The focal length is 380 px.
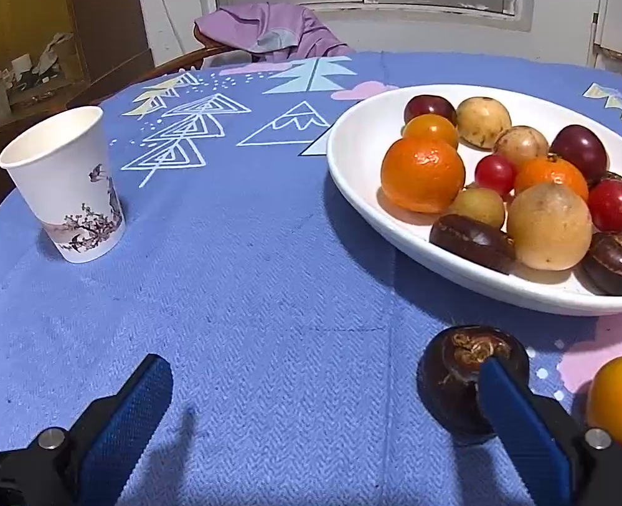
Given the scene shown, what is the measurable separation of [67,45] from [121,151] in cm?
87.9

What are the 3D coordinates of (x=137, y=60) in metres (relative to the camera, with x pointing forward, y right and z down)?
(1.090, -0.594, -0.653)

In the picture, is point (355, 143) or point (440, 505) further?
point (355, 143)

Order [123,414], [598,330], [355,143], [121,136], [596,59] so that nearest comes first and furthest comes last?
[123,414]
[598,330]
[355,143]
[121,136]
[596,59]

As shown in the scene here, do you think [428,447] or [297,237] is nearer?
[428,447]

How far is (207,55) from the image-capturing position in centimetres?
96.4

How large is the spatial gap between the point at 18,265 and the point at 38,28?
114.3cm

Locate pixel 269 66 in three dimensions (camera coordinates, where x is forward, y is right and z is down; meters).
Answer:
(0.470, -0.057, -0.250)

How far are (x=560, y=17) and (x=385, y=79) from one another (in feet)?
3.985

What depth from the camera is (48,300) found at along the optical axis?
0.630 feet

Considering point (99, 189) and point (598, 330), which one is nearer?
point (598, 330)

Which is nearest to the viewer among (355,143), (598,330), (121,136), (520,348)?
(520,348)

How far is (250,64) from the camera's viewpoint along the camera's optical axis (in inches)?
19.09

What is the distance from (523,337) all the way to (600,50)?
5.105ft

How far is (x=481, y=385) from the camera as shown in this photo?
106mm

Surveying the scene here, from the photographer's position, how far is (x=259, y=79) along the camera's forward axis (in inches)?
17.10

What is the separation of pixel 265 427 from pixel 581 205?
0.168 metres

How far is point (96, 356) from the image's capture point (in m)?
0.164

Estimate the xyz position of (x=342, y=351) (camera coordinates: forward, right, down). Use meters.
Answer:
(0.162, 0.014, 0.042)

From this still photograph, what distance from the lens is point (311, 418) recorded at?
140 mm

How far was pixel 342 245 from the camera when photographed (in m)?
0.211

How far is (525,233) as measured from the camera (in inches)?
6.06

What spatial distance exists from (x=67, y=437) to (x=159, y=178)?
0.253 m
